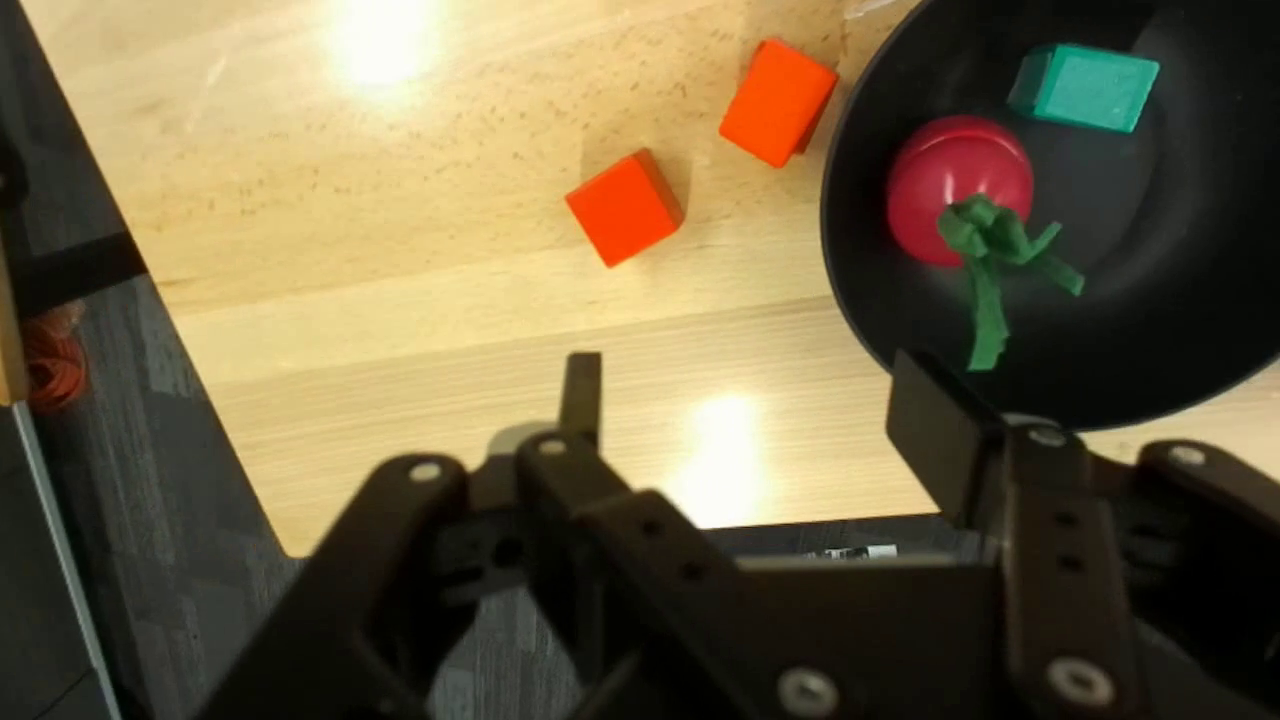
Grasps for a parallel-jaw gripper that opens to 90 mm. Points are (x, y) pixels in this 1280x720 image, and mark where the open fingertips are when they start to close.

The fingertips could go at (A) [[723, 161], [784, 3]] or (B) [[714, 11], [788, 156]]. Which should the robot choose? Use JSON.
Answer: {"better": "A", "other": "blocked"}

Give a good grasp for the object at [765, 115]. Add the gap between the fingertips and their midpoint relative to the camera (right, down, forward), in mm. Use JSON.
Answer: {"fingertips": [[718, 165], [804, 0]], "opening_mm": 68, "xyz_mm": [46, -110, 291]}

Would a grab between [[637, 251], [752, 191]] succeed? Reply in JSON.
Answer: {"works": false, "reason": "finger_hits_object"}

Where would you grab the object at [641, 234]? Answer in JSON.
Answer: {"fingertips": [[584, 122], [675, 276]]}

